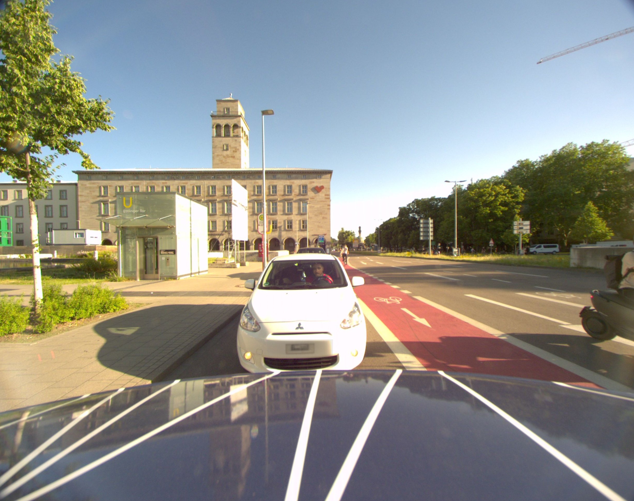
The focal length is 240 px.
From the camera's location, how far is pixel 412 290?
900 cm

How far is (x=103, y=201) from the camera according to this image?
55614 mm

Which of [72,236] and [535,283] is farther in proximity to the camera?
[72,236]

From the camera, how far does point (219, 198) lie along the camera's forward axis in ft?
183

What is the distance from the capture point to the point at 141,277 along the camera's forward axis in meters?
11.7

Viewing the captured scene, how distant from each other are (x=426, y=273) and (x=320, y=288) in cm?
1165

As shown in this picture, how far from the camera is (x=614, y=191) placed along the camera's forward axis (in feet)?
164

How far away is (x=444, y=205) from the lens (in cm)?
6989

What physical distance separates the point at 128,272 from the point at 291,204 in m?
52.4

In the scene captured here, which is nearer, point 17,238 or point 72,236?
point 72,236

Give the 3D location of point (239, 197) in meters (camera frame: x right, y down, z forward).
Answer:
(-6.43, -4.44, 19.79)

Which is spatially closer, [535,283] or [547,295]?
[547,295]

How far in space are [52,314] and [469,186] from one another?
9585cm

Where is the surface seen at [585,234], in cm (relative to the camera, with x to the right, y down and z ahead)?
(3074, -186, 2666)

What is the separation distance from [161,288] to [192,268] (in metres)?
3.17

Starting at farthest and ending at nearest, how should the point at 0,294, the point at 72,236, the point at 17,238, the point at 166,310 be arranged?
the point at 17,238, the point at 72,236, the point at 0,294, the point at 166,310

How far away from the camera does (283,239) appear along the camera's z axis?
184 feet

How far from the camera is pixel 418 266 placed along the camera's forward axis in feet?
61.9

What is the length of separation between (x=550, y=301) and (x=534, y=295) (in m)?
1.06

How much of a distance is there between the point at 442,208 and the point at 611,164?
33.2 metres

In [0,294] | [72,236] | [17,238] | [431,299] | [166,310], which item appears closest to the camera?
[166,310]

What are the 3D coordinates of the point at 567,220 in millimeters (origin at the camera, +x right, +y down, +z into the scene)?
(54093, -6549, 50388)

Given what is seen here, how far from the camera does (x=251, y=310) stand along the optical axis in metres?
3.10
